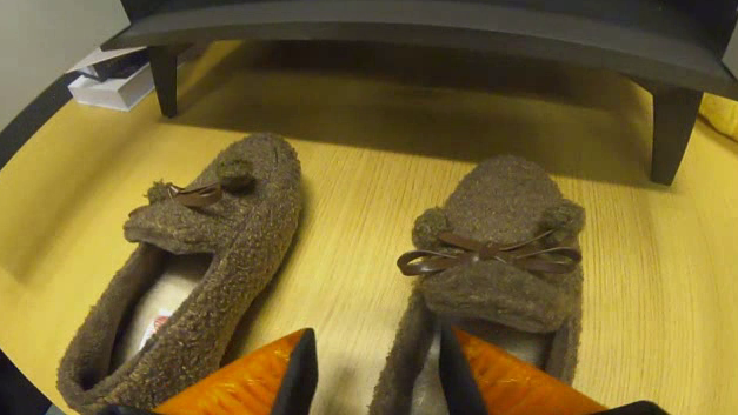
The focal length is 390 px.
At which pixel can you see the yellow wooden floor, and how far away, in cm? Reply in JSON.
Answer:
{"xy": [682, 312], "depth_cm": 16.8}

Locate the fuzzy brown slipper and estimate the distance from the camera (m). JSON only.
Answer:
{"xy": [487, 300], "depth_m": 0.129}

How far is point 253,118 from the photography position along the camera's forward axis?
325 mm

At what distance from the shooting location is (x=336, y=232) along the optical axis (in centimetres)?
23.7

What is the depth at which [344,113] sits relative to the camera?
313 mm

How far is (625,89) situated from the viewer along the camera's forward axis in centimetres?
30.6

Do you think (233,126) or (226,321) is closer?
(226,321)

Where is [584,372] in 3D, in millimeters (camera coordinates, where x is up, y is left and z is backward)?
(-104, -115, -161)

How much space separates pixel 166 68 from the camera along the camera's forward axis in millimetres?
300

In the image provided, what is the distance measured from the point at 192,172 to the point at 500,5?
27.2 centimetres

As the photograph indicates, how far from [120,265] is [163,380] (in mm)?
149

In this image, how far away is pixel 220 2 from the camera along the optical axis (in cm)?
24.1

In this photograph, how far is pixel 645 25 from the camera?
0.547 feet

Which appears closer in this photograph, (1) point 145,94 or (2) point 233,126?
(2) point 233,126

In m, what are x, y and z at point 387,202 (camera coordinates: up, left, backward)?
(0.003, -0.012, -0.247)

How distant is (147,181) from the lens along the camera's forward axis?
289 millimetres

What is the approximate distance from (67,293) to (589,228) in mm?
386

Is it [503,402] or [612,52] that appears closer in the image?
[503,402]

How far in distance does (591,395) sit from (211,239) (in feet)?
0.706
